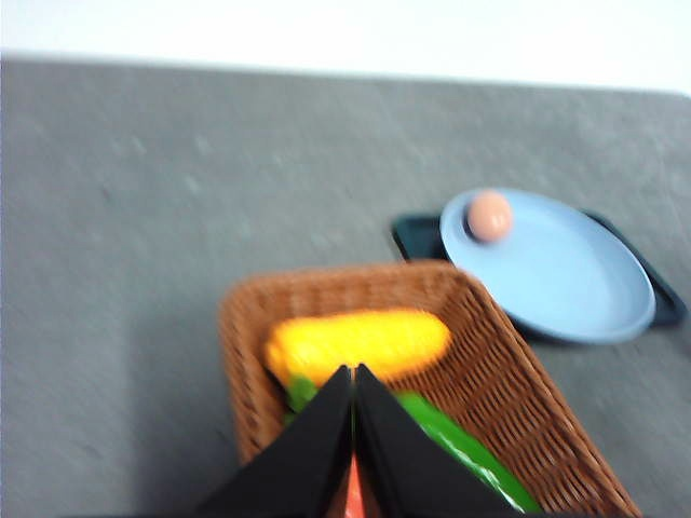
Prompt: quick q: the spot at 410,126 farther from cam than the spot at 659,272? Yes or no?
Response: yes

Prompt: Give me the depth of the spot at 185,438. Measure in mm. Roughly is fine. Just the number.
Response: 309

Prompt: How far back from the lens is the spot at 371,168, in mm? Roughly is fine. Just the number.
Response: 590

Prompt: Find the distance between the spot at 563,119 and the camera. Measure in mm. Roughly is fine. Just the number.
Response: 816

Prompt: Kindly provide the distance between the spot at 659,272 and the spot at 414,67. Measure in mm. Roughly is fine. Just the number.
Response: 477

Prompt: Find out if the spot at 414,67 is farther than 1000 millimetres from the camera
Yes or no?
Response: no

